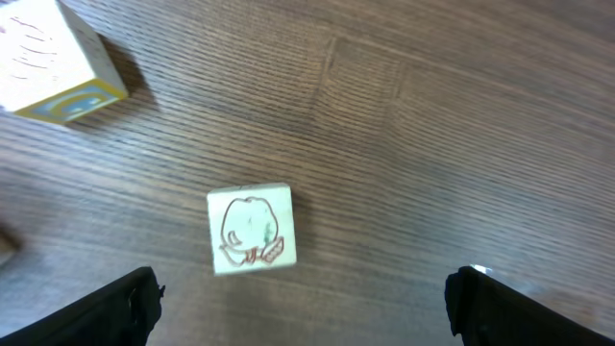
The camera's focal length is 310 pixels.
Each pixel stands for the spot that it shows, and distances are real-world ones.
[INFO] range pixel (475, 271) to pixel (54, 226): 15.9 cm
[INFO] d(pixel (32, 114), pixel (523, 125)): 22.1 cm
[INFO] pixel (54, 226) depth value: 13.0 cm
[INFO] distance to pixel (408, 146) minus distance to pixel (32, 114): 4.8 cm
[INFO] pixel (27, 318) vs pixel (523, 125) nearer: pixel (27, 318)
[INFO] closest between pixel (475, 271) and pixel (348, 256): pixel (475, 271)
[INFO] range pixel (408, 146) to pixel (27, 318): 18.5 cm
